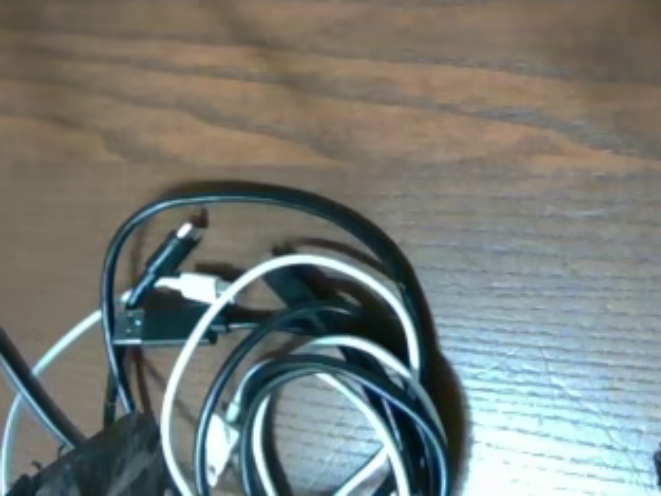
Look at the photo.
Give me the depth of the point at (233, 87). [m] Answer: I'd estimate 0.248 meters.
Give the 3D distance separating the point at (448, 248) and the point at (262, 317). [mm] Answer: Roughly 74 millimeters.
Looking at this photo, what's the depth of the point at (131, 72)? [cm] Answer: Looks like 26.8 centimeters.
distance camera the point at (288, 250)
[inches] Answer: Approximately 9.6 inches.
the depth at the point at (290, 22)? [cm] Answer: The depth is 23.6 centimeters.
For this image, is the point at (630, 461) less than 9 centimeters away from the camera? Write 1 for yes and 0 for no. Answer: 0
